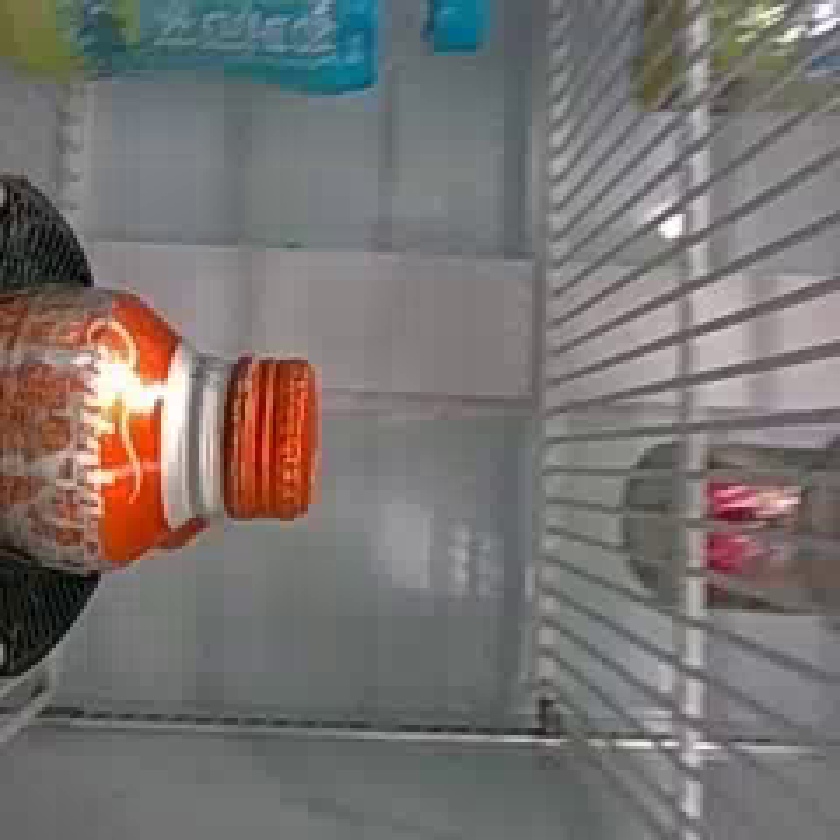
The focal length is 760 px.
Reading this photo right to left, which comes first, the orange bottle at (19, 425) or the cap at (274, 386)?
[A] the cap [B] the orange bottle
[A] the cap
As a shutter curtain closes across the frame starting from the left, which is hidden last, the cap at (274, 386) or the orange bottle at (19, 425)?
[A] the cap [B] the orange bottle
[A] the cap
